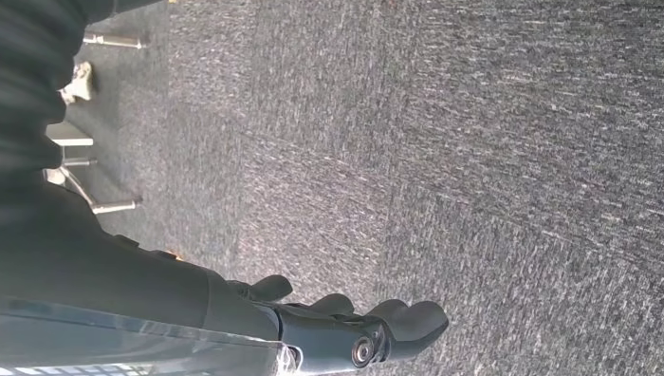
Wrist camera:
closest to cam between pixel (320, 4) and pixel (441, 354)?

pixel (441, 354)

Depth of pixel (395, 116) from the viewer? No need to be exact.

74 centimetres

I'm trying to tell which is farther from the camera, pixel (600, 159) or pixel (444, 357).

pixel (444, 357)

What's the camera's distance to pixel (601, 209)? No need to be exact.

52 centimetres

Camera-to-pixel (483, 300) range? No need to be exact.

64 centimetres

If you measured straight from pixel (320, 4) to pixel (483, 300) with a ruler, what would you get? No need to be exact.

63 centimetres

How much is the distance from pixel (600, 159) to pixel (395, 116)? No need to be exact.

33 centimetres

